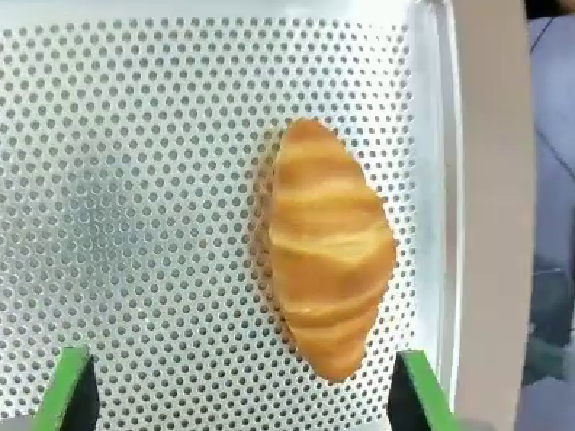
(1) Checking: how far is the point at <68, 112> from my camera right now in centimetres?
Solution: Around 24.3 cm
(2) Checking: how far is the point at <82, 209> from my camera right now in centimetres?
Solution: Around 25.1 cm
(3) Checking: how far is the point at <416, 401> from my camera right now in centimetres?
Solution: Around 11.3 cm
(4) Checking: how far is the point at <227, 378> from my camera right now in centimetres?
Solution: Around 29.0 cm
